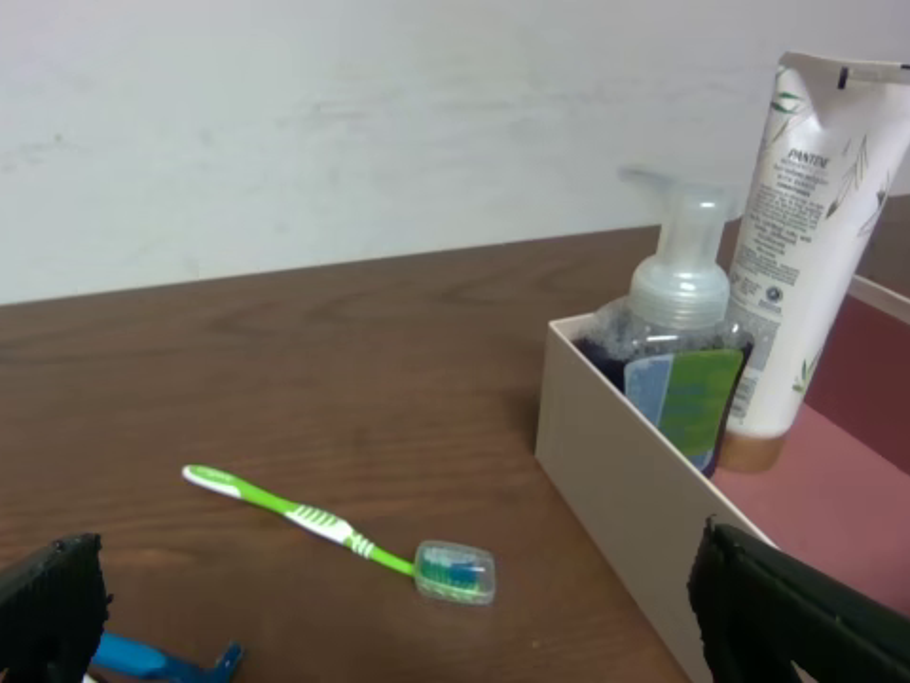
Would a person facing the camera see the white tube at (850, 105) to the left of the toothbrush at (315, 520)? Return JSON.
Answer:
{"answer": "yes"}
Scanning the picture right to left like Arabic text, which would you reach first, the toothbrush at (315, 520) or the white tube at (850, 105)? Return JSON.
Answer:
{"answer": "the white tube"}
